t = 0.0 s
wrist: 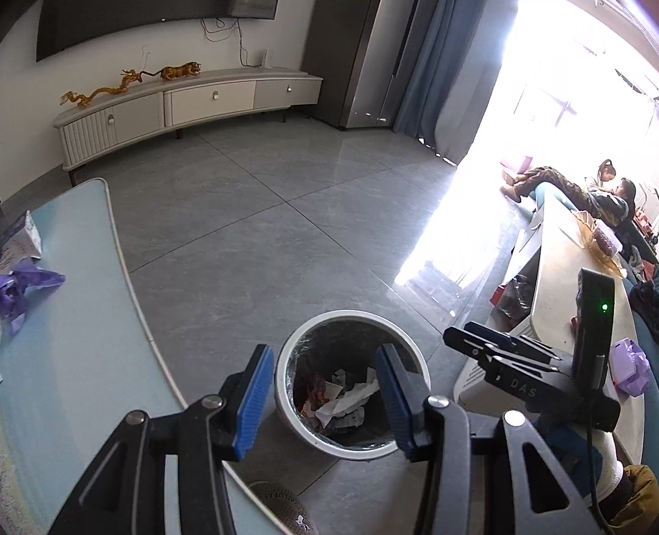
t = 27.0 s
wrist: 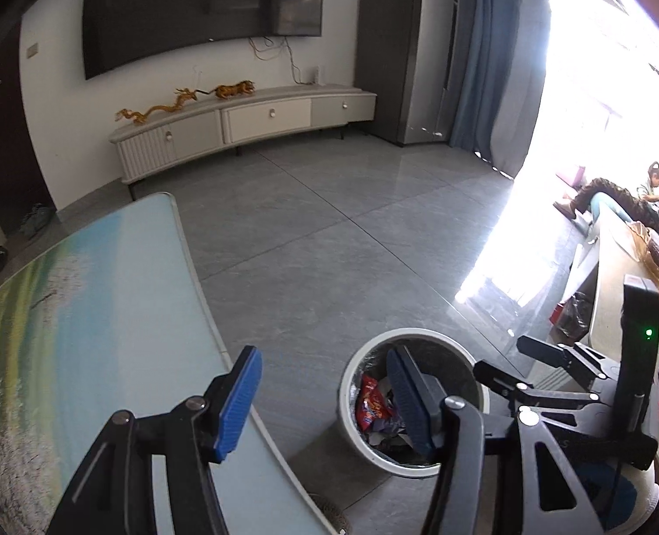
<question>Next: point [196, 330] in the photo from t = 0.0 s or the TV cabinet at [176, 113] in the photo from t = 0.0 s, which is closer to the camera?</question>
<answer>Point [196, 330] in the photo from t = 0.0 s sits closer.</answer>
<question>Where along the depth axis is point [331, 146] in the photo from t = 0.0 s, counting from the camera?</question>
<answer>I'd estimate 158.9 cm.</answer>
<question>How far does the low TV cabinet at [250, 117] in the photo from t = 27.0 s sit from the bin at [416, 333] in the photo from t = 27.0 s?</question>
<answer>I'd say 148.9 cm.</answer>
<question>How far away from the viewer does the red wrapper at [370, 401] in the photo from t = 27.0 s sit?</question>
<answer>Around 39.2 cm.</answer>
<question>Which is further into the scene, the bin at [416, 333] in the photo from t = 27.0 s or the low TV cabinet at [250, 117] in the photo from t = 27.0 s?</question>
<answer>The more distant is the low TV cabinet.</answer>
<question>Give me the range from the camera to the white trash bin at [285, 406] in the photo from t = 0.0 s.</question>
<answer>I'd say 32.4 cm.</answer>
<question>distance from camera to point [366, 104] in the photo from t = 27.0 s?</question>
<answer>Its depth is about 175.0 cm.</answer>
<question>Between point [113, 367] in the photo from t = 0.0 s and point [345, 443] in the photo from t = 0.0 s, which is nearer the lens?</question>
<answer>Point [113, 367] in the photo from t = 0.0 s is the nearer one.</answer>
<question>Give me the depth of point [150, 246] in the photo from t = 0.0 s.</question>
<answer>I'd estimate 77.3 cm.</answer>
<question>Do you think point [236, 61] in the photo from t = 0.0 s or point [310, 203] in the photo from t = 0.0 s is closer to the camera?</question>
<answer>Point [310, 203] in the photo from t = 0.0 s sits closer.</answer>
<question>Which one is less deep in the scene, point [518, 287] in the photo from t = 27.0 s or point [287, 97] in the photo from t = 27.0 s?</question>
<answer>The nearer one is point [518, 287] in the photo from t = 27.0 s.</answer>
